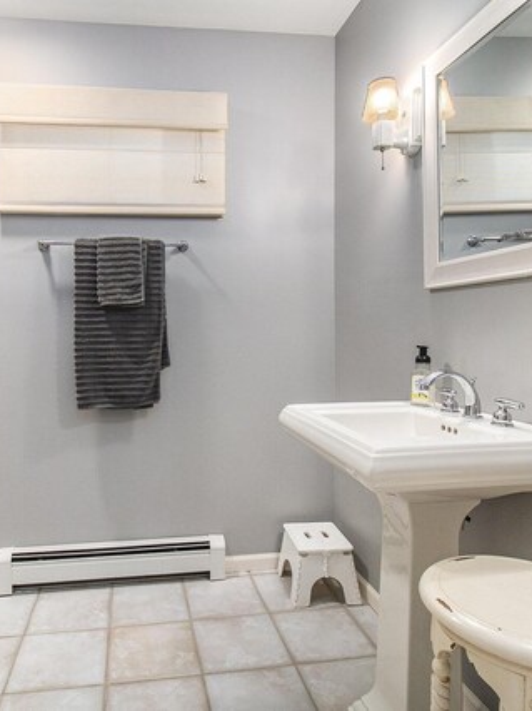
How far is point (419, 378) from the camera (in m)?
1.55
